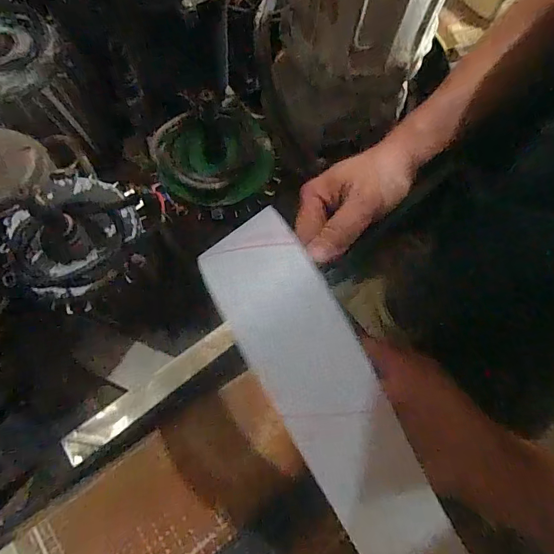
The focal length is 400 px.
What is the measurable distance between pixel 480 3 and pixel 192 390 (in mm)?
577

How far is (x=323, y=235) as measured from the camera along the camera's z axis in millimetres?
292

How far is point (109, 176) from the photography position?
0.622 m

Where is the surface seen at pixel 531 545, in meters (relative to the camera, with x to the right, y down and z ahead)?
(0.154, 0.162, 0.264)

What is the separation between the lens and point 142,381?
51.7 centimetres

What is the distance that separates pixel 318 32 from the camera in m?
0.417

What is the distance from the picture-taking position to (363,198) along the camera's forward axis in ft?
0.954

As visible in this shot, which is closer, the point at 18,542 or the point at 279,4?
the point at 18,542

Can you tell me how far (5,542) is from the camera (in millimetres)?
291

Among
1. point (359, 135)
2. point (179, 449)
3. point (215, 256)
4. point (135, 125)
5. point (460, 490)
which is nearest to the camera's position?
point (215, 256)

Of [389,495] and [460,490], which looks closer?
[389,495]

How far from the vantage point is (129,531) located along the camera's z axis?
0.994 feet

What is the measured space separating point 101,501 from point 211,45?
1.803ft

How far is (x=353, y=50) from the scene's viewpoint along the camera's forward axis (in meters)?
0.411

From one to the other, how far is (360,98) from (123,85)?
1.102 ft

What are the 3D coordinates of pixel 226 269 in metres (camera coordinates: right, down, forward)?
(-0.031, -0.005, 0.248)

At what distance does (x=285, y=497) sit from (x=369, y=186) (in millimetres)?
241

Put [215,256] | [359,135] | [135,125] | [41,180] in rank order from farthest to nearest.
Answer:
1. [135,125]
2. [359,135]
3. [41,180]
4. [215,256]

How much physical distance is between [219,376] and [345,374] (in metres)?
0.138

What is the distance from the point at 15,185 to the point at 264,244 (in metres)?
0.346

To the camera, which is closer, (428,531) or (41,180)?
(428,531)

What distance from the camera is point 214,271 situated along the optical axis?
0.249m

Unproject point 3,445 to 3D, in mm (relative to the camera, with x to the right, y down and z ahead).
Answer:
(-308, 188, 455)
